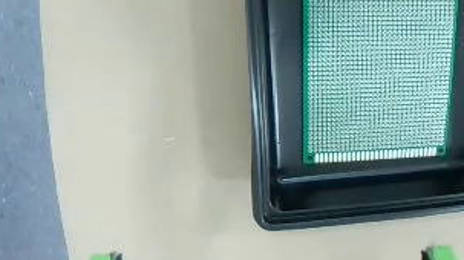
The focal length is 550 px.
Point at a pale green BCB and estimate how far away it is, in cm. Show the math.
Pixel: (380, 48)
Edge pixels: (303, 49), (455, 49)
Apparent size = 455 − 303 = 152 px
Actual size ≈ 8.0 cm
Distance from the camera = focal length × actual size / apparent size = 550 × 8.0 / 152 = 28.9 cm
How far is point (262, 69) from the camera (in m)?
0.243
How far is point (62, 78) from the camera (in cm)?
27.0
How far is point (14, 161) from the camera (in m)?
1.232
